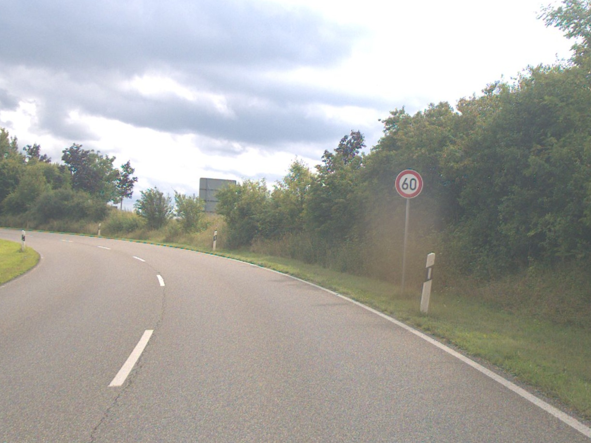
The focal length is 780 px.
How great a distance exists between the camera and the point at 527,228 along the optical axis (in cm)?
1869

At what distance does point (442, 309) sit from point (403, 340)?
4271mm

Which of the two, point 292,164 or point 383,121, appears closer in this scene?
point 383,121

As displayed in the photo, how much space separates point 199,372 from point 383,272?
1565cm

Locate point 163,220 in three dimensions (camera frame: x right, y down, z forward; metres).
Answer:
(-10.41, -0.11, 61.90)

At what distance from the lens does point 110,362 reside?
879 centimetres

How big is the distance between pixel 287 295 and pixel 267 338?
243 inches

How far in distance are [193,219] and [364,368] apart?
47204 mm

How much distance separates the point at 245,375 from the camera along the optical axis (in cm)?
793

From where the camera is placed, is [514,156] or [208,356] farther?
[514,156]

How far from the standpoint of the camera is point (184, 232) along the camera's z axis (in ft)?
178

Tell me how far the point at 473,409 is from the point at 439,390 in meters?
0.72

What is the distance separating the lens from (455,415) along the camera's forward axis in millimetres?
6345

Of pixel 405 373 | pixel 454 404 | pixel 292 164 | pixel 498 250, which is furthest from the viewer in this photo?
pixel 292 164

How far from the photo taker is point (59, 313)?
529 inches

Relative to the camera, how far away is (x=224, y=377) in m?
7.76

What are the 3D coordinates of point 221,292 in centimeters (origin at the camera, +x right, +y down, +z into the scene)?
(-159, 148, 1702)

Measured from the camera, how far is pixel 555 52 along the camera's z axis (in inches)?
734

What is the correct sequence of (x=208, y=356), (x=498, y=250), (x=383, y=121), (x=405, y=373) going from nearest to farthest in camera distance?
(x=405, y=373)
(x=208, y=356)
(x=498, y=250)
(x=383, y=121)

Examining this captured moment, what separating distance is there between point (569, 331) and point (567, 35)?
7.12 metres

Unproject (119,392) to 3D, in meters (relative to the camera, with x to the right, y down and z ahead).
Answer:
(-1.61, 1.49, 7.19)

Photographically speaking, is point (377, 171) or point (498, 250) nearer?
point (498, 250)

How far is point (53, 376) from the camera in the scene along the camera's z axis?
8029 millimetres
